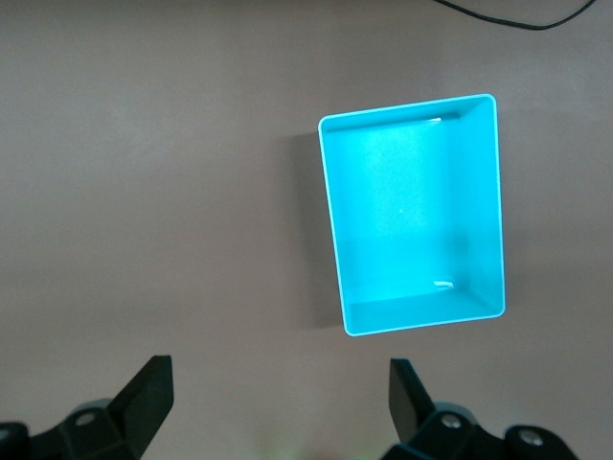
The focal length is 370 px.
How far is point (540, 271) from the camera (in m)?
0.639
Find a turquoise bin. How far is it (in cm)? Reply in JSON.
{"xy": [412, 170], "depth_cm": 60.9}
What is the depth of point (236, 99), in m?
0.592
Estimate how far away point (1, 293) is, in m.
0.652
